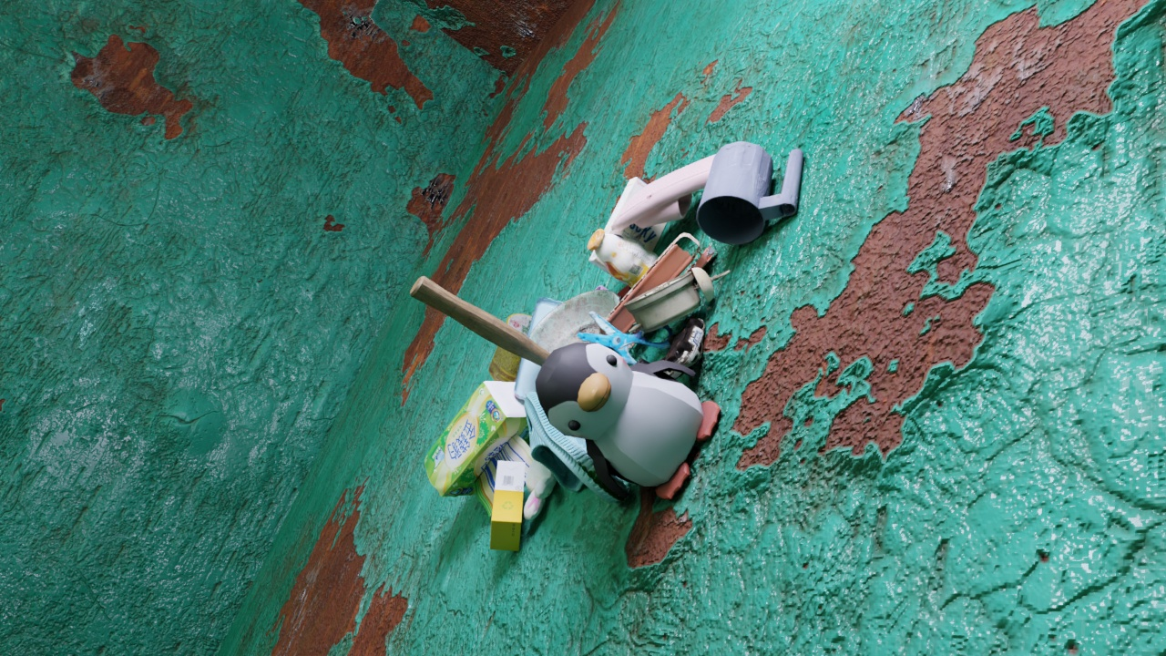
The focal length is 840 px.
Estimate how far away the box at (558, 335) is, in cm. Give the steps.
Endpoints: (615, 293), (515, 397)
Physical size ≈ 22.6 cm
Apparent size = sqrt((615 - 515)^2 + (397 - 293)^2) = 144 px
Distance from the camera = focal length * physical size / apparent size = 840 * 22.6 / 144 = 131.8 cm
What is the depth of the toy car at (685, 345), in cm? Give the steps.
Endpoints: (699, 317), (684, 366)
Physical size ≈ 6.1 cm
Apparent size = sqrt((699 - 684)^2 + (366 - 317)^2) = 51 px
Distance from the camera = focal length * physical size / apparent size = 840 * 6.1 / 51 = 100.5 cm
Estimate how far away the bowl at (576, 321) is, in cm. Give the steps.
Endpoints: (533, 340), (619, 298)
Physical size ≈ 14.1 cm
Apparent size = sqrt((619 - 533)^2 + (340 - 298)^2) = 96 px
Distance from the camera = focal length * physical size / apparent size = 840 * 14.1 / 96 = 123.4 cm
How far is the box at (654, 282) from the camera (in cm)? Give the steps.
Endpoints: (699, 241), (621, 330)
Physical size ≈ 15.9 cm
Apparent size = sqrt((699 - 621)^2 + (330 - 241)^2) = 118 px
Distance from the camera = focal length * physical size / apparent size = 840 * 15.9 / 118 = 113.2 cm
